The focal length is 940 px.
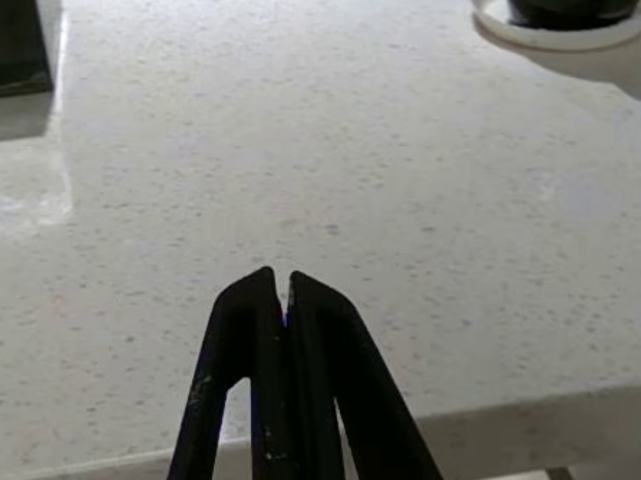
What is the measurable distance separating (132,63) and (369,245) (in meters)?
0.228

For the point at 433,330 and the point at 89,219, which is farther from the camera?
the point at 89,219

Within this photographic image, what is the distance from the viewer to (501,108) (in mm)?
502

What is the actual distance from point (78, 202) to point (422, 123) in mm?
176

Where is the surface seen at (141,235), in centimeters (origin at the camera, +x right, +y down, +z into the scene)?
(-8.0, -0.1, 41.7)

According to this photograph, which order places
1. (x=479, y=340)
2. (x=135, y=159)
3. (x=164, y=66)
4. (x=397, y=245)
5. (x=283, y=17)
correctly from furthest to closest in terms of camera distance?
(x=283, y=17) → (x=164, y=66) → (x=135, y=159) → (x=397, y=245) → (x=479, y=340)

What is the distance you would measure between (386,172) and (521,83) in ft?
0.364

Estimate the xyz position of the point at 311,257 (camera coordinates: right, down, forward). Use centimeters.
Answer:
(-0.5, 0.8, 40.0)

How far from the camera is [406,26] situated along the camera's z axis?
59.0 cm

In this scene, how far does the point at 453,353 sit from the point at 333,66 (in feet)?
0.794

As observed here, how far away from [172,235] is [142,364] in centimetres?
8.5

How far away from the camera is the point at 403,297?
378 millimetres

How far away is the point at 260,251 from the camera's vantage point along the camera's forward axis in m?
0.405

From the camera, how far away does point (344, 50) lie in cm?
56.4

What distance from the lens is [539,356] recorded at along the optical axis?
1.151 feet

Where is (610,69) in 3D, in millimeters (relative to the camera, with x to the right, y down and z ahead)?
(150, -87, 534)

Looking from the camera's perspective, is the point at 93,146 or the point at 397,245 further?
the point at 93,146

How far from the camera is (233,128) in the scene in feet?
1.620

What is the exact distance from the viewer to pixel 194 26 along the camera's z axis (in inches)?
23.65

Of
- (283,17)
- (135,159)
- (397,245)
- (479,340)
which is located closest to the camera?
(479,340)

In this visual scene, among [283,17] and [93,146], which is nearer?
[93,146]

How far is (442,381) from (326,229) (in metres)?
0.103

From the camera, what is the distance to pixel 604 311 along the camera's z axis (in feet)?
1.216
